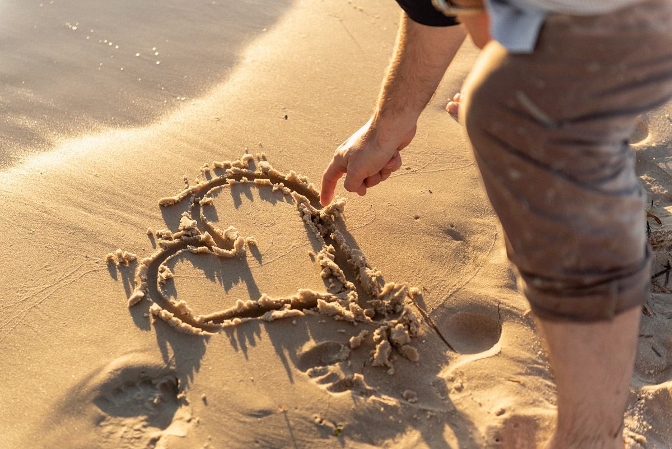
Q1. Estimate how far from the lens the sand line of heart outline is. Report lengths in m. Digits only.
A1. 1.32

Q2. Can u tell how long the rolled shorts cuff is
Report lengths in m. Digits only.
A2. 0.16

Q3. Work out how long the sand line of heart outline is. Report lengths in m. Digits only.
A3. 0.53

